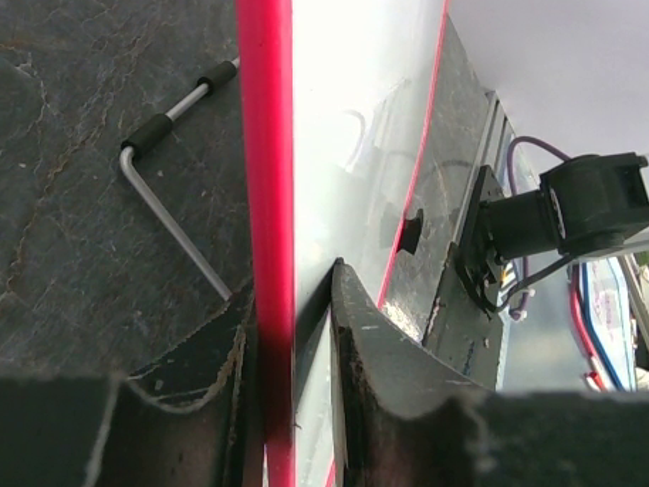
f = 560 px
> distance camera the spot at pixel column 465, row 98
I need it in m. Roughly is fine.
0.67
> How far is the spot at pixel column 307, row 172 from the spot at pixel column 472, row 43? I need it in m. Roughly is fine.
0.75
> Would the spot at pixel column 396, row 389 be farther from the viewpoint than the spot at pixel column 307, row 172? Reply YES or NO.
NO.
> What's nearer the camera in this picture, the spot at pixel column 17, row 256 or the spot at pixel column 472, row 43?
spot at pixel column 17, row 256
